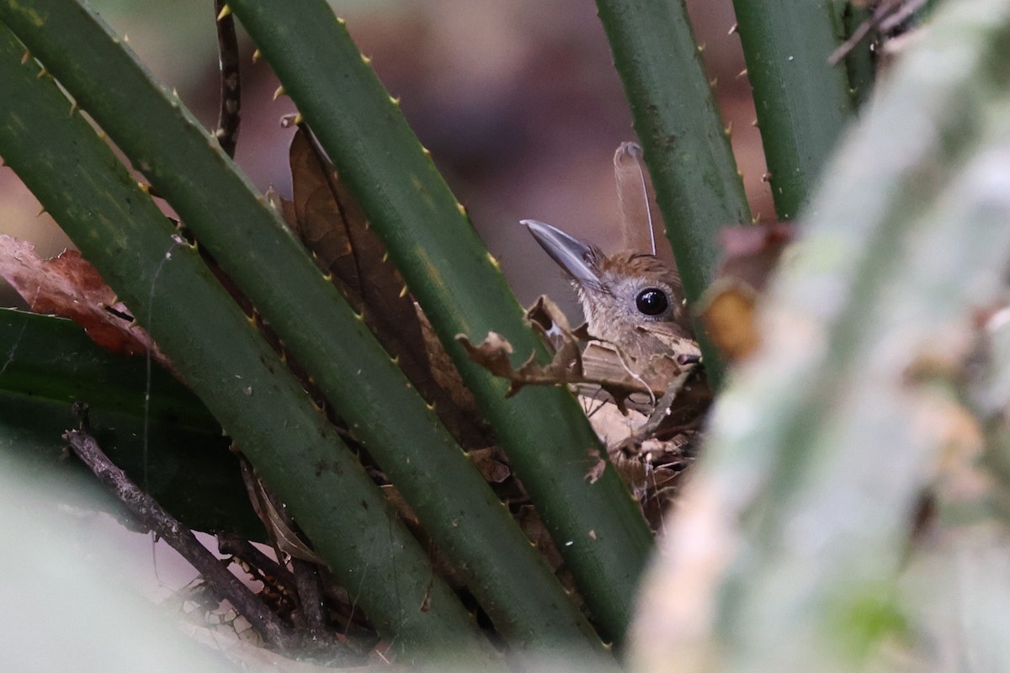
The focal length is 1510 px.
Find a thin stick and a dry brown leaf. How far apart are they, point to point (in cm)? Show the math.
Thin stick: at (180, 540), depth ≈ 31.9 cm
Dry brown leaf: at (374, 283), depth ≈ 34.3 cm
Difference in the image plane ≈ 6.8 cm
Depth difference = 34.3 − 31.9 = 2.4 cm
Total distance = √(difference in the image plane² + depth difference²) = √(6.8² + 2.4²) = 7.2 cm
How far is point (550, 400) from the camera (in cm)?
30.5
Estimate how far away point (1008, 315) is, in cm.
17.4
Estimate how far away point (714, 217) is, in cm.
30.7
